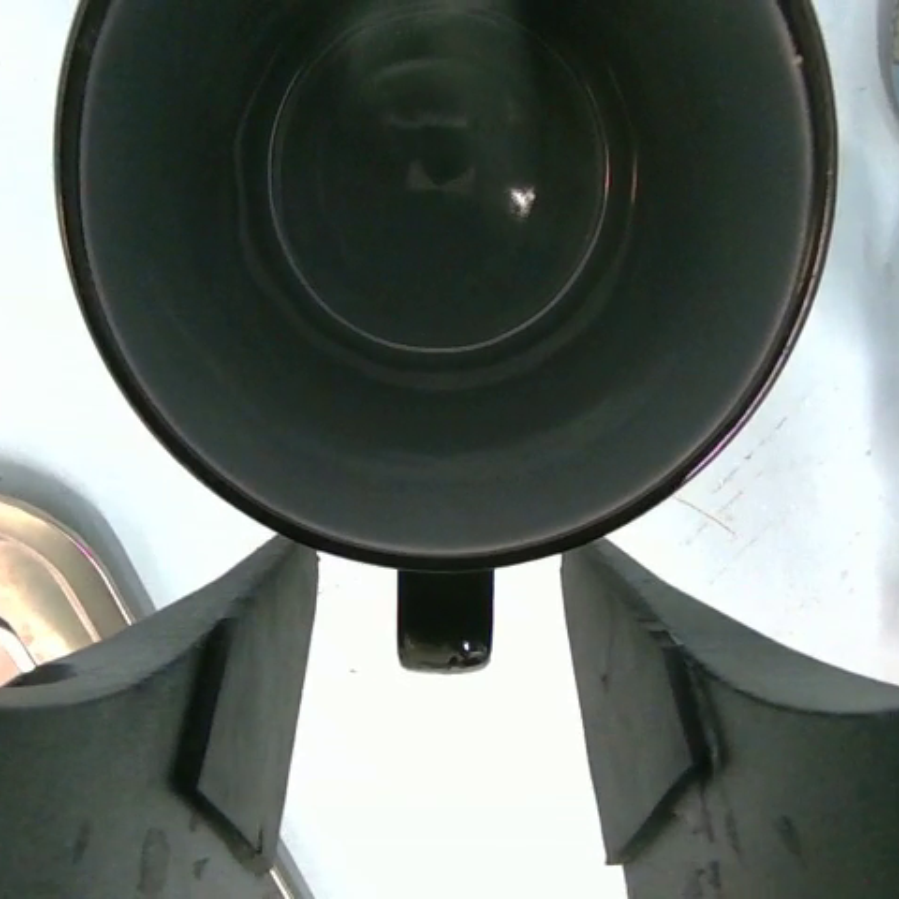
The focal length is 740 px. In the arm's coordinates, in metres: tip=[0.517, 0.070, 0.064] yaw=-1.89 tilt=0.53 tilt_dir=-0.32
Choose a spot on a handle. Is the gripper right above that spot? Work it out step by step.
Handle: pixel (446, 609)
Spot straight below the gripper: (438, 537)
Gap right in the image ≈ 0.002 m
Gap up in the image ≈ -0.005 m
Image right, in the arm's axes = (cos(yaw), sin(yaw)) = (cos(-1.89), sin(-1.89)) = (-0.314, -0.949)
Image up, in the arm's axes = (-sin(yaw), cos(yaw)) = (0.949, -0.314)
Move = gap right * image right + gap up * image up = 0.002 * (-0.314, -0.949) + (-0.005) * (0.949, -0.314) = (-0.005, 0.000) m
Target = tip + move = (0.517, 0.070) + (-0.005, 0.000) = (0.512, 0.070) m
Length of the move = sqrt((-0.005)^2 + 0.000^2) = 0.005 m
Lined up (within 0.02 m)? 0.005 < 0.02, so yes
